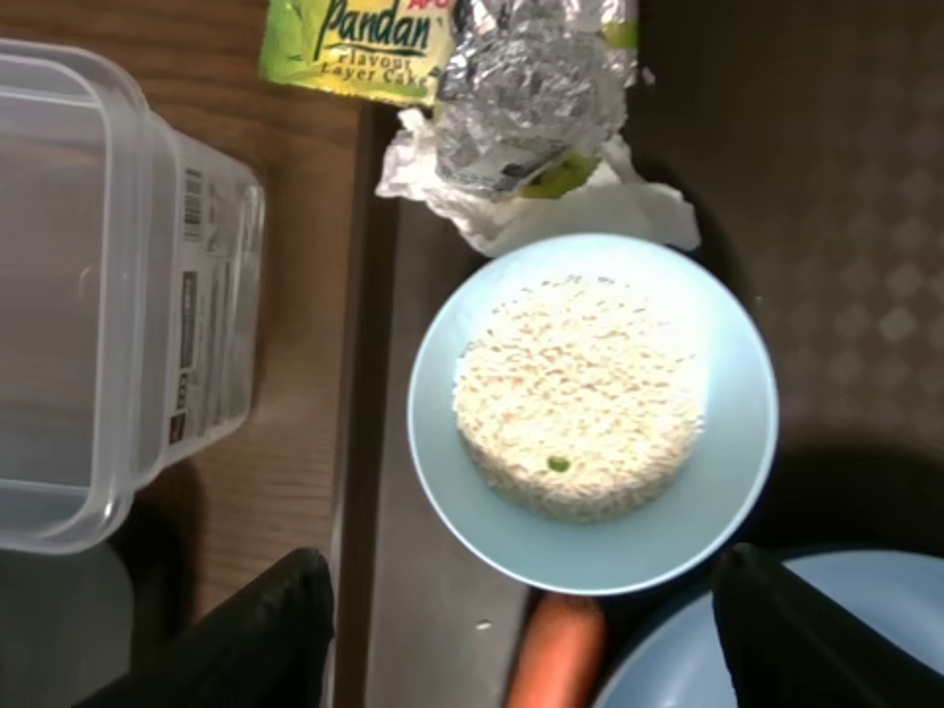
Prompt: Give me the depth of the bowl near <612, 557>.
Response: Approx. 8.8 inches

Prompt: Tell me if the bowl near <612, 557> is wider than 3 inches. Reply YES or NO.
Response: YES

Prompt: how far away is the bowl near <612, 557> from the yellow-green wrapper near <354, 48>
Response: Approx. 7.9 inches

